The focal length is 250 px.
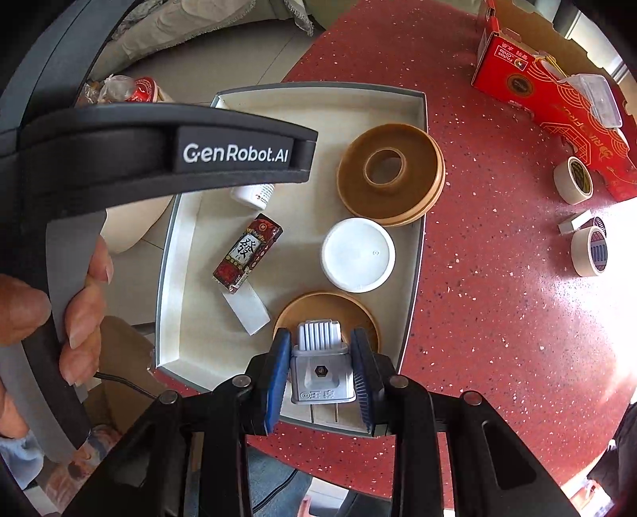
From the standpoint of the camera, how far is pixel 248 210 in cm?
21.1

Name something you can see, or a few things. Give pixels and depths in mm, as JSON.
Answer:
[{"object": "small silver-and-white plug-like block", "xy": [322, 366], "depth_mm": 110}, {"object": "white round lid", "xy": [358, 254], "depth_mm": 125}]

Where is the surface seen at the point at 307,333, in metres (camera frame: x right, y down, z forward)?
(-0.006, 0.029, 0.113)

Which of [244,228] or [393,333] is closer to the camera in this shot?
[393,333]

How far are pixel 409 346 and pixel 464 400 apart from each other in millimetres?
129

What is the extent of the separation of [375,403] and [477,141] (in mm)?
249

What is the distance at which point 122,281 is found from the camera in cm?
94.1

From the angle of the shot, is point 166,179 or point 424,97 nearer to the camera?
point 166,179

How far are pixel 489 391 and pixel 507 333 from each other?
2.30 inches

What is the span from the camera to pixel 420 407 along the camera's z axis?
0.206ft

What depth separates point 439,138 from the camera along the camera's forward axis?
19.0 cm

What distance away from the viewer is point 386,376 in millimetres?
83

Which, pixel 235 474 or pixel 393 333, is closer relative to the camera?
pixel 235 474

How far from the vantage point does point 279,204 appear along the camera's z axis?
0.680ft

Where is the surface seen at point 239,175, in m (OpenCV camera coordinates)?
(-0.020, -0.024, 0.056)

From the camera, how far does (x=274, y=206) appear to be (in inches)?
8.19

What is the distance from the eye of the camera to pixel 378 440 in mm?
186

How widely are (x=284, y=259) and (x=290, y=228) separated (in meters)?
0.027
